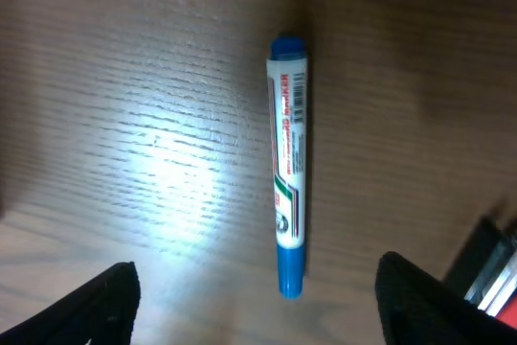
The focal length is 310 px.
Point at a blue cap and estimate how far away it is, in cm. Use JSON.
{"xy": [290, 257], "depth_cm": 16.5}
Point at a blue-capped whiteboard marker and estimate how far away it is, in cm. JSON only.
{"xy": [287, 62], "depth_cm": 11.9}
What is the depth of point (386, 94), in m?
0.136
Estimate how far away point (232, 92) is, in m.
0.142
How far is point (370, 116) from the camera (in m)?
0.141
